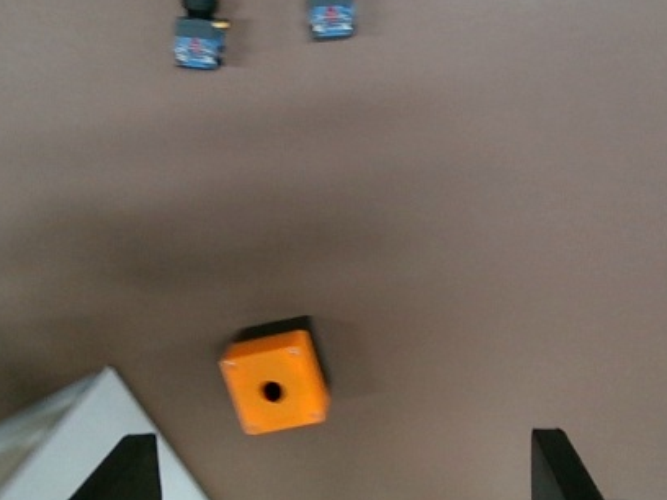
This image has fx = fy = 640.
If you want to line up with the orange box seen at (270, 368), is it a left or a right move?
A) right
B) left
B
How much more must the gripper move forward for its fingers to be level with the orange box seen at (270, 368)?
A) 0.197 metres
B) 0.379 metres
B
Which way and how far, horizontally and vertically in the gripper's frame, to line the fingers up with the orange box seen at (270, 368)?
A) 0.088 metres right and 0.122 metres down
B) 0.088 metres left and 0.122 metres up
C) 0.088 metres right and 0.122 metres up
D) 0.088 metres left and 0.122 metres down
D
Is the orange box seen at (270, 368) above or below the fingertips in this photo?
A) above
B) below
A
